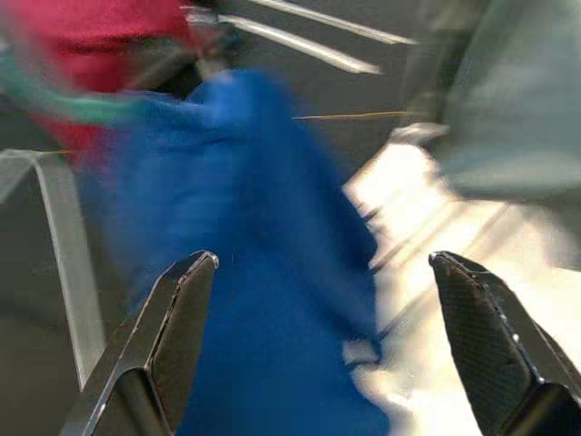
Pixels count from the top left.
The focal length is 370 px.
3D dist point [509, 398] to point [478, 322] (centimeters): 1.7
measured depth of point [478, 322] (centimeters): 8.4
point [124, 380] range from camera (centimeters): 6.5
